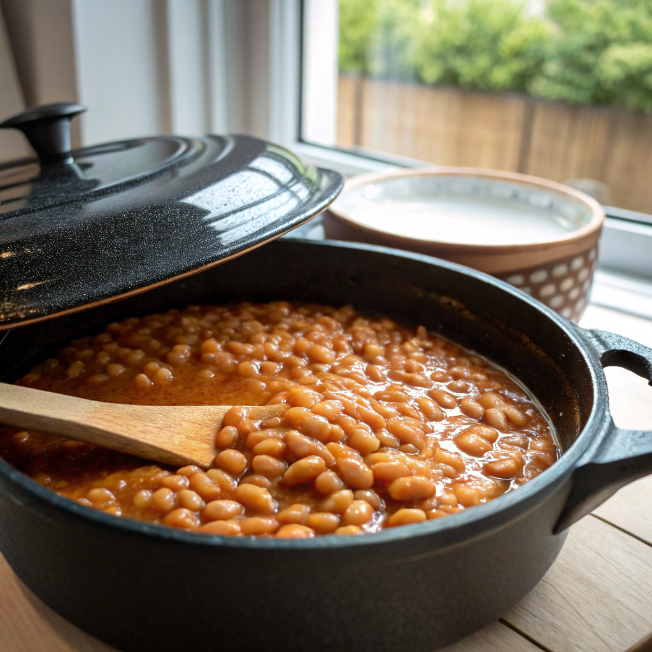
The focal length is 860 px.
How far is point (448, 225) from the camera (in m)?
0.44
